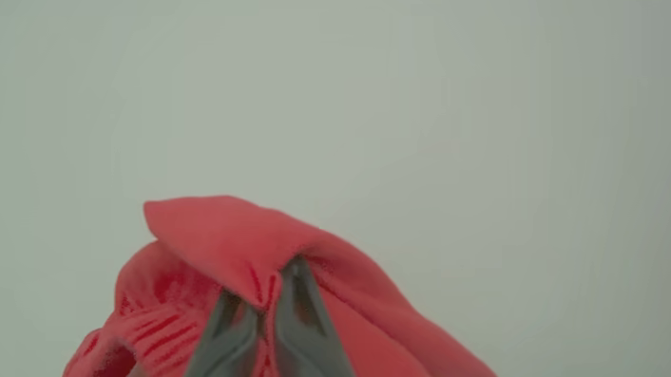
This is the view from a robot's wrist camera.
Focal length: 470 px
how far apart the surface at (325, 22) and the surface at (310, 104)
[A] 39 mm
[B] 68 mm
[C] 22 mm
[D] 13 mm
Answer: [B] 68 mm
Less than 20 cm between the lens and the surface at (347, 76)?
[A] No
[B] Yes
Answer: [A] No
